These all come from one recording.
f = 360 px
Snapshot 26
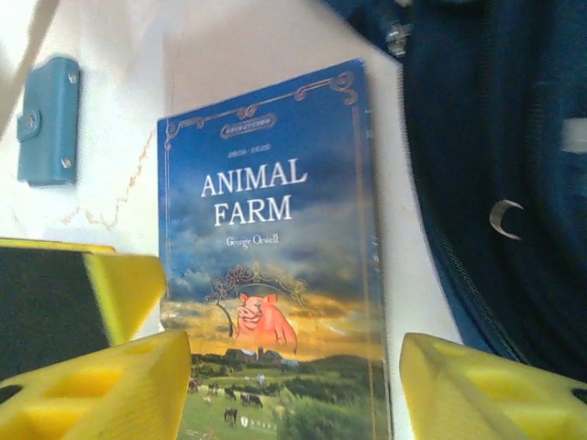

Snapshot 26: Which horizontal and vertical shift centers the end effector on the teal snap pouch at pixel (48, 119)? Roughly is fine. 21 centimetres to the left / 1 centimetre up.
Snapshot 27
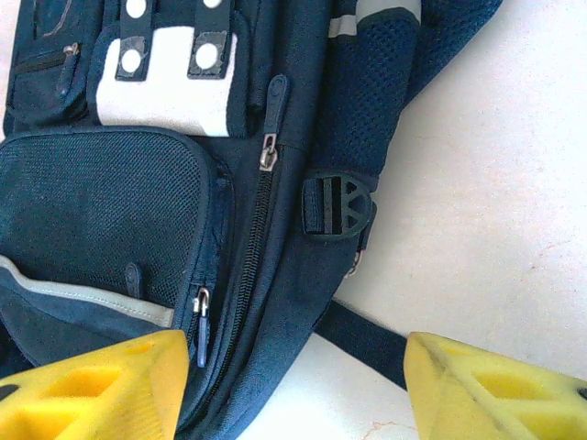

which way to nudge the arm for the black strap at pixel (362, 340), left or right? Right.
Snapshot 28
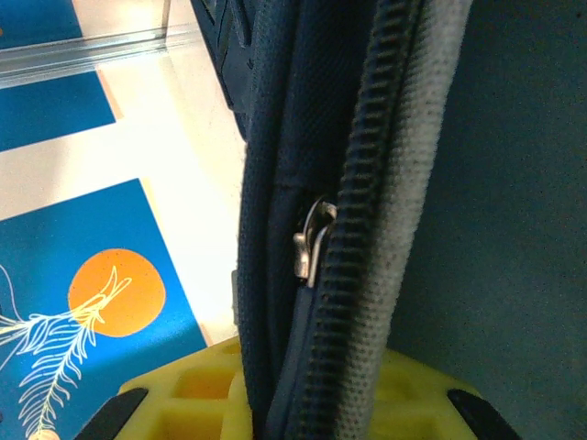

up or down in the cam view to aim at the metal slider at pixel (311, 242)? Up.
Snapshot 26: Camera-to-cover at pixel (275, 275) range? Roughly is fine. 19 centimetres.
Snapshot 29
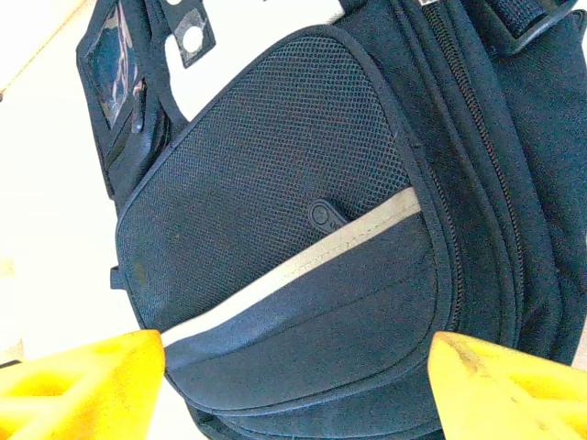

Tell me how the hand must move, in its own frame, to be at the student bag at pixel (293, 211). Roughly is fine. 0 centimetres to the left / 0 centimetres up / 8 centimetres forward.
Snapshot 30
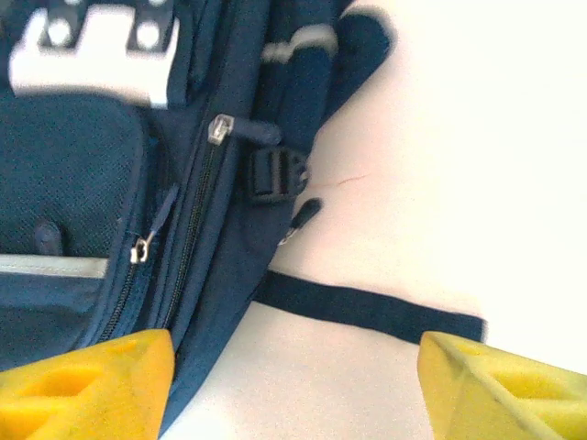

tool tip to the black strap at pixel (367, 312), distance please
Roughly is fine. 14 centimetres.
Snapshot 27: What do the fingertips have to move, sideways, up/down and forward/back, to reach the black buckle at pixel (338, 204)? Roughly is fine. 2 centimetres to the right / 0 centimetres up / 9 centimetres forward.
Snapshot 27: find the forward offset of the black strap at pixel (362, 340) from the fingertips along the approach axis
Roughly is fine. 8 centimetres.
